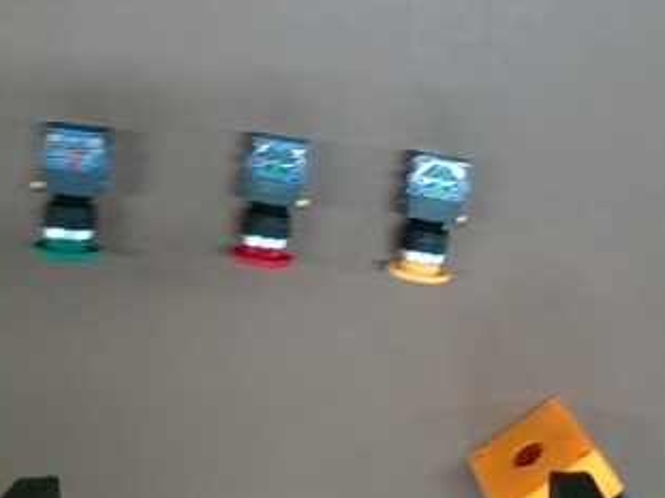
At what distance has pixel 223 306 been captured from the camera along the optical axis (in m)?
0.527

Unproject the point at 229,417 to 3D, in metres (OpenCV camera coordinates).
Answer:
(-0.066, 0.109, 0.548)

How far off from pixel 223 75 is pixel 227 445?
0.240 metres

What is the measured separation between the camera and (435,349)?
1.788 ft

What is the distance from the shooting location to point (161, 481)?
21.91 inches

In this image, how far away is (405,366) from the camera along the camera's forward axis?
547 millimetres

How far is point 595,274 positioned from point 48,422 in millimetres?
364

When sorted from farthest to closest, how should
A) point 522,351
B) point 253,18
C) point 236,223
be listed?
point 522,351 → point 236,223 → point 253,18

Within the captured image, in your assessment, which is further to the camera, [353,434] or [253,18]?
[353,434]

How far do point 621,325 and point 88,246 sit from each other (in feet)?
1.129

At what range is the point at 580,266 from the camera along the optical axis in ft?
1.757

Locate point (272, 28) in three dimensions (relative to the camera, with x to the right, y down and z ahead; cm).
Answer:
(-3.5, -13.0, 48.2)

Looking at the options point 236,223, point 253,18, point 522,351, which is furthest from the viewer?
point 522,351

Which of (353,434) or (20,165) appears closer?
(20,165)

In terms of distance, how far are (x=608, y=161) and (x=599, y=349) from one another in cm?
12.7

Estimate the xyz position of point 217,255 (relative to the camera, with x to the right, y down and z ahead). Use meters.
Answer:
(-0.071, 0.003, 0.518)

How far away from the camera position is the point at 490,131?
1.667ft

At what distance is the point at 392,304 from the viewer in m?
0.535

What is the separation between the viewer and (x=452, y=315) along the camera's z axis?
539mm

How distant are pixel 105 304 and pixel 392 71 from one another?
22.8cm

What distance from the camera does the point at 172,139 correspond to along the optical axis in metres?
0.496

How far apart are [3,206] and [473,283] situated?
0.294 metres
